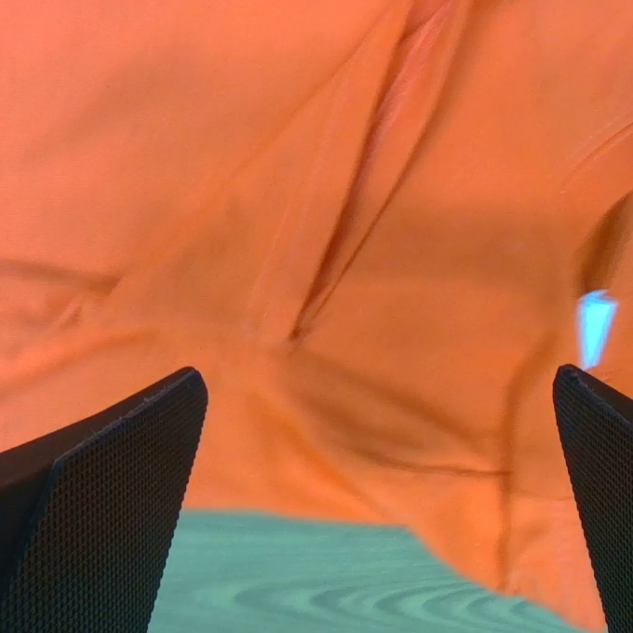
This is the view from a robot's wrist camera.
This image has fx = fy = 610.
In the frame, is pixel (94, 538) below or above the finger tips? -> Below
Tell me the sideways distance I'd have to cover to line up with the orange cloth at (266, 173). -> 0.042 meters left
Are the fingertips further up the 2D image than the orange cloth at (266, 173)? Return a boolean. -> False
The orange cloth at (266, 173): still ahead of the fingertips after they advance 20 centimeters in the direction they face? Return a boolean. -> False
